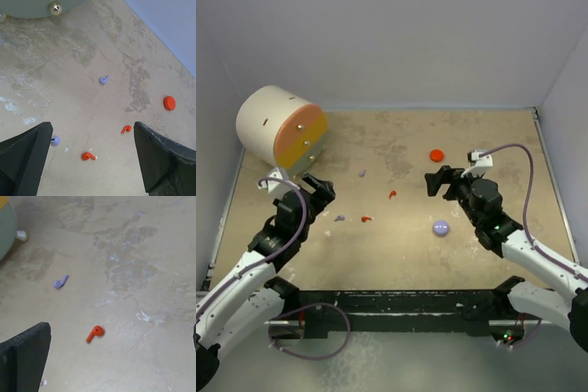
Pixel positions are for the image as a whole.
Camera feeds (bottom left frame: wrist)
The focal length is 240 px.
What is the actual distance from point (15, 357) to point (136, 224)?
1.292 feet

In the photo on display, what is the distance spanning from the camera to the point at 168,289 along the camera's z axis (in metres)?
0.359

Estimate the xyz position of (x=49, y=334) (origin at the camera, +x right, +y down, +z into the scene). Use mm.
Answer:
(-30, 25, 155)

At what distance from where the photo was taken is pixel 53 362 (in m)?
0.391

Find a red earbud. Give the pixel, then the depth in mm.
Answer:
(95,333), 371 mm

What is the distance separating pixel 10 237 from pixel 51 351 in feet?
0.894

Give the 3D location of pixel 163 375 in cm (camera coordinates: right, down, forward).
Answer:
(8.4, 10.5, 30.5)

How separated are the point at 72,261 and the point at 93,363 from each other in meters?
0.209

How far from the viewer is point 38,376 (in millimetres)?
133

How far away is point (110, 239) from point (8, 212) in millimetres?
214

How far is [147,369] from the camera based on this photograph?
0.318 metres

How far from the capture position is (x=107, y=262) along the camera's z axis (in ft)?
1.436

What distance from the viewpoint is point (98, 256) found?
0.455m

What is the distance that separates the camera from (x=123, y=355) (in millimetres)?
343

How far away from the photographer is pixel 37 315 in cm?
45.4

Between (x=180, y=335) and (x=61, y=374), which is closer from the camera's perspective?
(x=180, y=335)

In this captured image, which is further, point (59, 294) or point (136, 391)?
point (59, 294)

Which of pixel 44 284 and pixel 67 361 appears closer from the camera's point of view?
pixel 67 361
